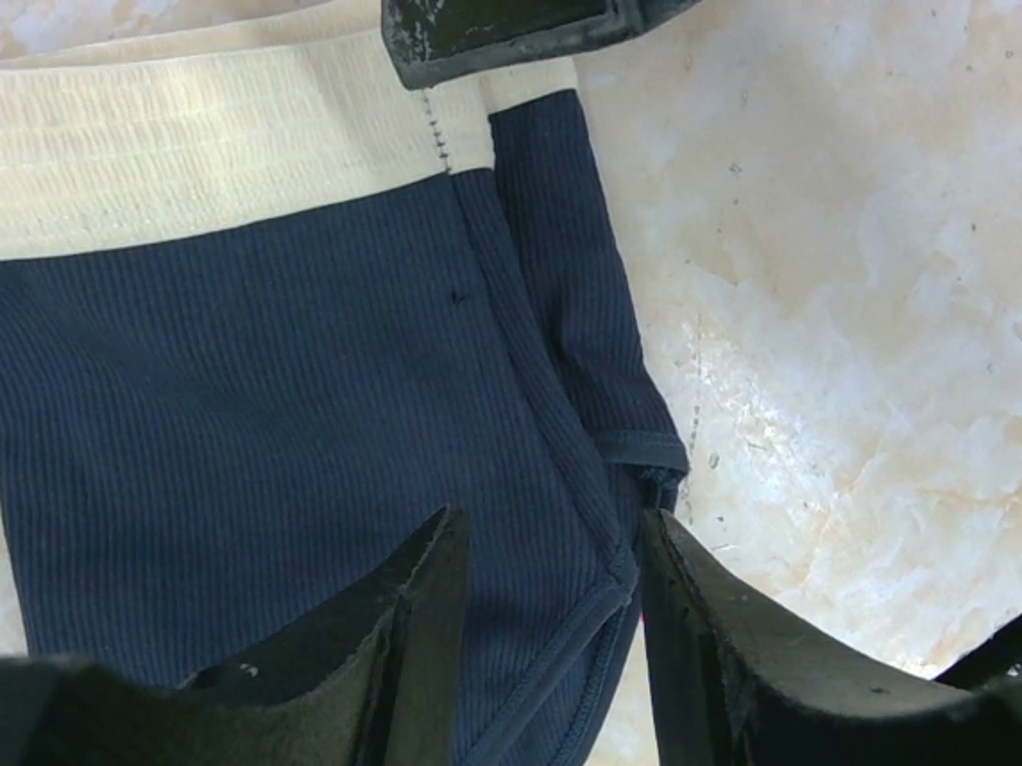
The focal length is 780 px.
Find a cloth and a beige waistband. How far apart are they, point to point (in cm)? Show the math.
Cloth: at (289, 305), depth ≈ 17.9 cm
Beige waistband: at (156, 138), depth ≈ 16.7 cm
Offset across the image ≈ 4.3 cm
Depth offset = 17.9 - 16.7 = 1.2 cm
Distance = √(offset across the image² + depth offset²) = √(4.3² + 1.2²) = 4.5 cm
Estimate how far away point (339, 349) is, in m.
0.18
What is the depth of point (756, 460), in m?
0.21
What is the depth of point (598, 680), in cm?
20.6
